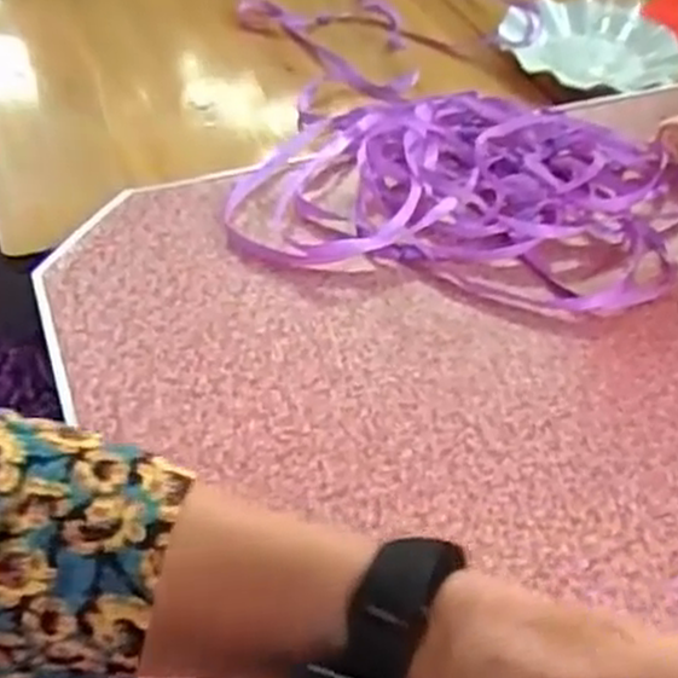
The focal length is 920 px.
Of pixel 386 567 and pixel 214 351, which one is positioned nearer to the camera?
pixel 386 567

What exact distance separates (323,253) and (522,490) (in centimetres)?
20.1

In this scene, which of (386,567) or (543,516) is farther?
(543,516)

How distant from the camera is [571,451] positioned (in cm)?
48.6

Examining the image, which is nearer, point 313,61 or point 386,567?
point 386,567

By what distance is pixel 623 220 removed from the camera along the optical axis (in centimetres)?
61.0

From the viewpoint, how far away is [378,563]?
32.7 cm

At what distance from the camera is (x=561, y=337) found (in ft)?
1.792

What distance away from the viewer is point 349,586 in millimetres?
326

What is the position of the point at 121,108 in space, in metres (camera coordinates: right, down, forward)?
(-0.230, -0.249, 1.010)

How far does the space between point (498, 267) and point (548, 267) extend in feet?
0.114

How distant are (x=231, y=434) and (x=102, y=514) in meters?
0.158

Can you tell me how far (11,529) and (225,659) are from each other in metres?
0.085

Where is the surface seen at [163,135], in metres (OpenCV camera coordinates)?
(-0.184, -0.218, 1.002)

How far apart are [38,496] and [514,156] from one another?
0.424 metres

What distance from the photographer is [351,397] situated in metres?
0.514

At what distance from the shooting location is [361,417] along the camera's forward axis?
0.503 meters

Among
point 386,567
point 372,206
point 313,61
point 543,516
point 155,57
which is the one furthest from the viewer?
point 155,57

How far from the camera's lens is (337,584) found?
32.7 cm

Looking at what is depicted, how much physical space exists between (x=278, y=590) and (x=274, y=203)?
13.66 inches

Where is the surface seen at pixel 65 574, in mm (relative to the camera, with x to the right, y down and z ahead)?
(-89, 77, 339)

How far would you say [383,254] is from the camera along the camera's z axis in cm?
58.9

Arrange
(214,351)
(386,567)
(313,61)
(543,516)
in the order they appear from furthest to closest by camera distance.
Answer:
(313,61), (214,351), (543,516), (386,567)
